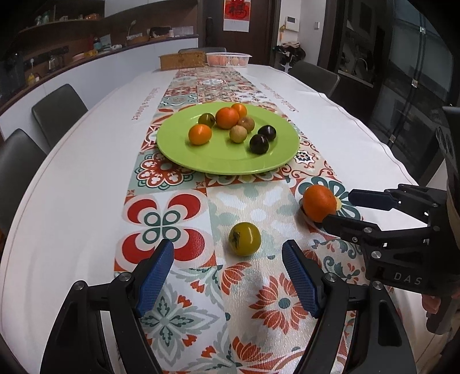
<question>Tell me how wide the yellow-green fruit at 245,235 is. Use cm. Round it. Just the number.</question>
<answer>3</answer>
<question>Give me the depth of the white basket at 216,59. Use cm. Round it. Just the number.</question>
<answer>76</answer>
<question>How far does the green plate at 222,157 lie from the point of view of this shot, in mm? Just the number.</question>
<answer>227</answer>
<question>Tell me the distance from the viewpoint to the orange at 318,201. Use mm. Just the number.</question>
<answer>155</answer>
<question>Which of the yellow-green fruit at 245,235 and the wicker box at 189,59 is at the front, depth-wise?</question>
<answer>yellow-green fruit</answer>
